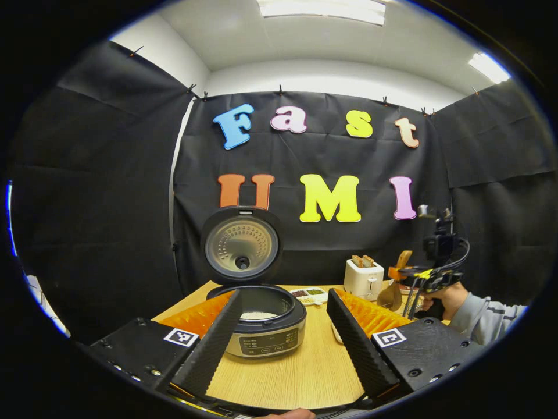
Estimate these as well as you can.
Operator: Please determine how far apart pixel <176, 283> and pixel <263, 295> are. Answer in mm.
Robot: roughly 711 mm
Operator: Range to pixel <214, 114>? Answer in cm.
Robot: roughly 100.4 cm
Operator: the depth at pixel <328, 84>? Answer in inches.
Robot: roughly 41.3 in
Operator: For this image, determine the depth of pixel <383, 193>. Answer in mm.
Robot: roughly 926 mm
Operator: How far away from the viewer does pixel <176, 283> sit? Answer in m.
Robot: roughly 0.874 m
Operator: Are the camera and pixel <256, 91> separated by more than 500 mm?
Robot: yes
